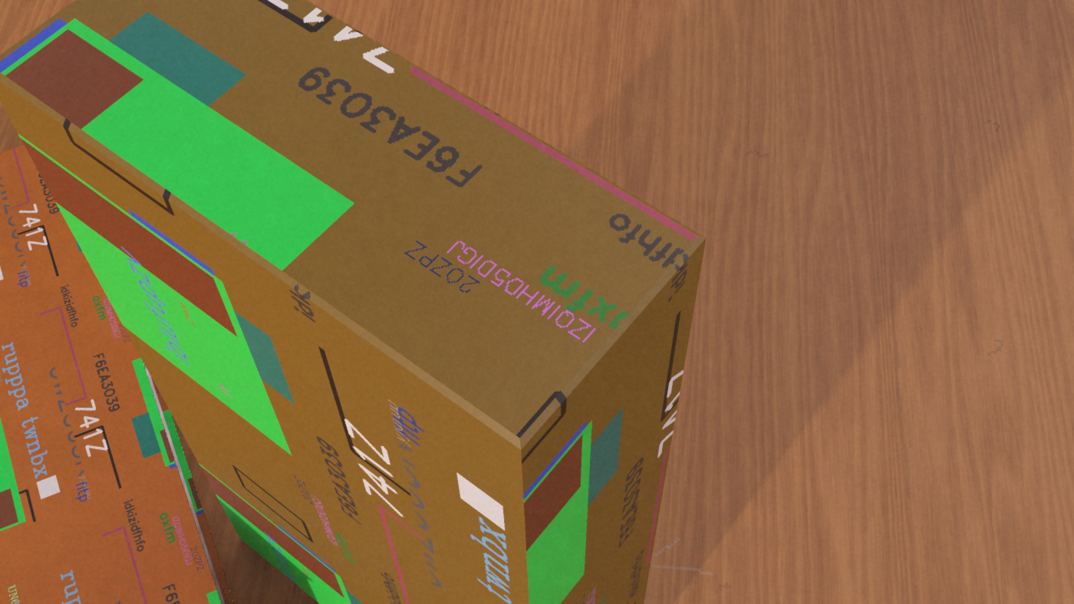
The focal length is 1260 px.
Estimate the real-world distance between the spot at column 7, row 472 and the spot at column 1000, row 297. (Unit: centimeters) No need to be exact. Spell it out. twenty-seven centimetres
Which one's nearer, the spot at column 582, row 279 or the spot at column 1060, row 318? the spot at column 582, row 279
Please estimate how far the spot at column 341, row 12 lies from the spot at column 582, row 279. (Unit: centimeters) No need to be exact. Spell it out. thirty centimetres
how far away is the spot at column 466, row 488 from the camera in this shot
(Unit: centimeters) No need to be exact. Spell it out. seventeen centimetres
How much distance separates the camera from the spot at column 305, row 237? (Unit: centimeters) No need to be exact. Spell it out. sixteen centimetres
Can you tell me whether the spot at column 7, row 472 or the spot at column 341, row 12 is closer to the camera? the spot at column 7, row 472
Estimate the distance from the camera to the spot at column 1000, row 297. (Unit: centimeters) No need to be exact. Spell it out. thirty-six centimetres
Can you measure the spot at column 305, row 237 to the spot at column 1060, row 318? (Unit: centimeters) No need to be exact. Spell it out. twenty-seven centimetres
